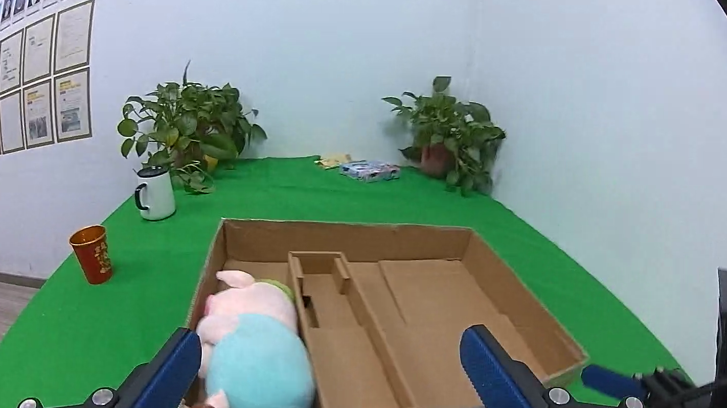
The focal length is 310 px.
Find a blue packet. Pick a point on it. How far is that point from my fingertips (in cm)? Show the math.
Where the fingertips would meet: pixel (328, 317), depth ≈ 13.1 cm
Blue packet: pixel (370, 170), depth ≈ 104.3 cm
Forward = object depth - fingertip depth = 104.3 - 13.1 = 91.2 cm
Right of the fingertips ≈ 13.9 cm
Down from the fingertips ≈ -25.7 cm
Total distance = √(forward² + right² + down²) = √(91.2² + 13.9² + (-25.7)²) = 95.8 cm
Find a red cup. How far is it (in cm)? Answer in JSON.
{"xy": [92, 254], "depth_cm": 41.6}
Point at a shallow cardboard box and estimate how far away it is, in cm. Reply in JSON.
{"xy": [523, 291], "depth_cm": 39.6}
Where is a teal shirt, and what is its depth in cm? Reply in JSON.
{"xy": [252, 342], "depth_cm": 24.7}
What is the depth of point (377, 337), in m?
0.324
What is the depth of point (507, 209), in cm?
93.8
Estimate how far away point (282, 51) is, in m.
1.052
